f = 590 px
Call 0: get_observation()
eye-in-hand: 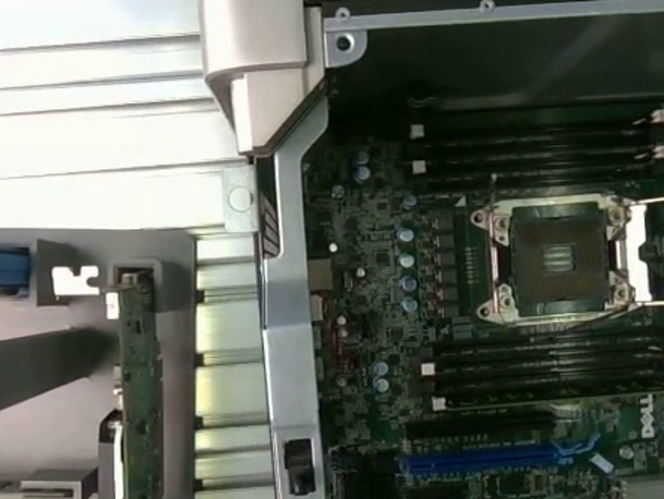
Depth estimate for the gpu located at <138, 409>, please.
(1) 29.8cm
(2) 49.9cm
(1) 29.8cm
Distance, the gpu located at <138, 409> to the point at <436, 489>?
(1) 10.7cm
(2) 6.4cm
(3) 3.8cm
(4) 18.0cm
(4) 18.0cm
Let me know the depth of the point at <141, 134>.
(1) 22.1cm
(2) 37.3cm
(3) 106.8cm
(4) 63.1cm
(2) 37.3cm
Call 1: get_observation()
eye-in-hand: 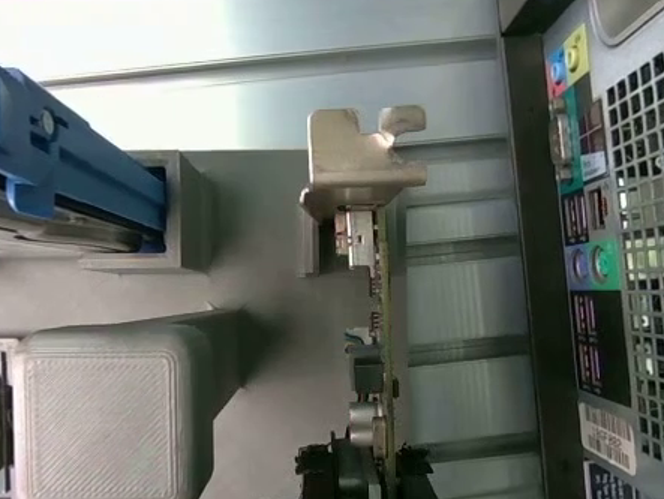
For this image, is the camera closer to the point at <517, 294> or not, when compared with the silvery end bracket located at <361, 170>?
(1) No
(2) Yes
(1) No
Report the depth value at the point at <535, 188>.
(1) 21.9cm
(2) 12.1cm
(1) 21.9cm
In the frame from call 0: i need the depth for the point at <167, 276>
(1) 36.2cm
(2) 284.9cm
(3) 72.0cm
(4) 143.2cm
(1) 36.2cm
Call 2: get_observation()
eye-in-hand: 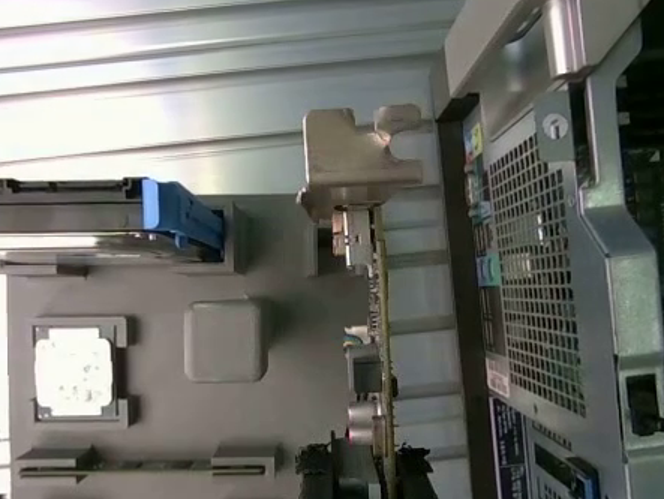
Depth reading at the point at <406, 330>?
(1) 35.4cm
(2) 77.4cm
(1) 35.4cm
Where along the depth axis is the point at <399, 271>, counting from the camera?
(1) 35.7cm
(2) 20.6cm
(1) 35.7cm
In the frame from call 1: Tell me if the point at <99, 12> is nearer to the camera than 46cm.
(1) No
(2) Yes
(2) Yes
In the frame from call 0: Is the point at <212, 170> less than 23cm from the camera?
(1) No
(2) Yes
(1) No
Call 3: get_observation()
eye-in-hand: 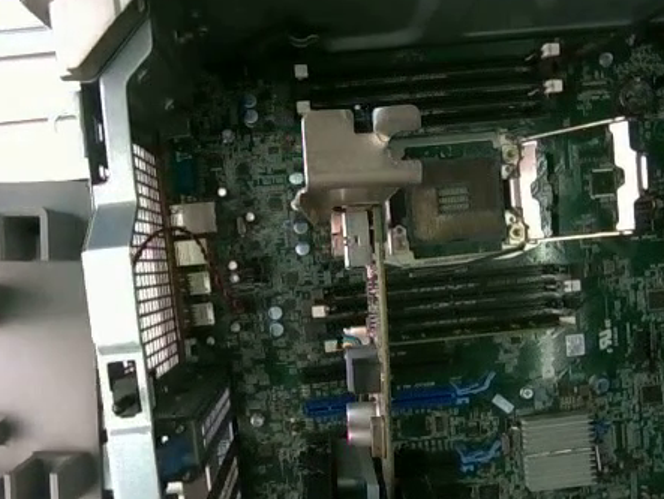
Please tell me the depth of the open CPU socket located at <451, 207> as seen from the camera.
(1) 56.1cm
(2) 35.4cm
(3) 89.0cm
(2) 35.4cm
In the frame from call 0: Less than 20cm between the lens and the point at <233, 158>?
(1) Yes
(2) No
(2) No
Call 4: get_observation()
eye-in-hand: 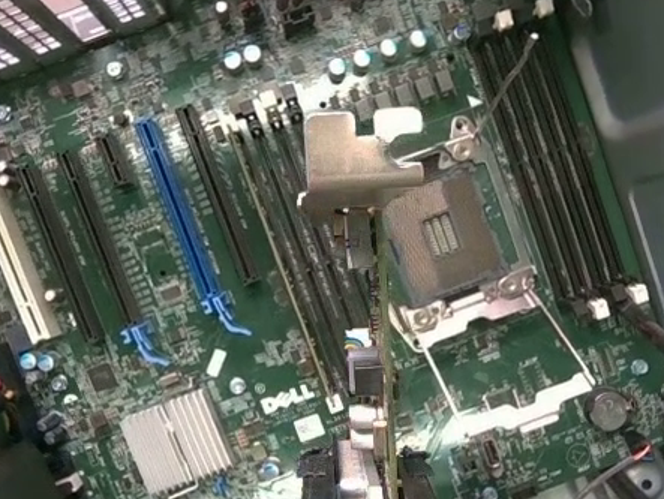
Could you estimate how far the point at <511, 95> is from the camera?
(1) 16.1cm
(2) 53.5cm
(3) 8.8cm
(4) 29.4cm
(4) 29.4cm
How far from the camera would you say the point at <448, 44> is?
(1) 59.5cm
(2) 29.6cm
(2) 29.6cm
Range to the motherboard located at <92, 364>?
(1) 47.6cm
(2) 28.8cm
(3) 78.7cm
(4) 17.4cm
(2) 28.8cm
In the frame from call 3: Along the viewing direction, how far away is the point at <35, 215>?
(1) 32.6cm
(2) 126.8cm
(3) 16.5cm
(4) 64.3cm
(1) 32.6cm
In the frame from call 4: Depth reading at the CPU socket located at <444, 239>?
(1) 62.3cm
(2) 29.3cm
(2) 29.3cm
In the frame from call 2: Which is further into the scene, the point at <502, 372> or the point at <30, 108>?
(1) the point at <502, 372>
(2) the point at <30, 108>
(2) the point at <30, 108>
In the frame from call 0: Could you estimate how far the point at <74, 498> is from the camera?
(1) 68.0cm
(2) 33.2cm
(2) 33.2cm
